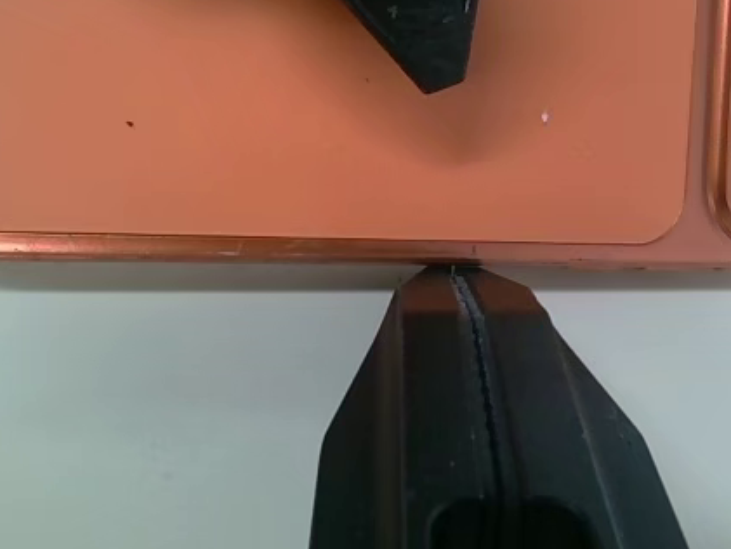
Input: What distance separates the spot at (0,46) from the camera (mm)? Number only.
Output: 79
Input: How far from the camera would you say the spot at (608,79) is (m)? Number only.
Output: 0.099
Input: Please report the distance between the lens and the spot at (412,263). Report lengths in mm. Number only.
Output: 93
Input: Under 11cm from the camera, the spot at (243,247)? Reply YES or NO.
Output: YES
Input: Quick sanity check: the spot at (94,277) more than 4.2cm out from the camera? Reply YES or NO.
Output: YES
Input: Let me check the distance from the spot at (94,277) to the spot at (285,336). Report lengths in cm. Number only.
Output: 2.7
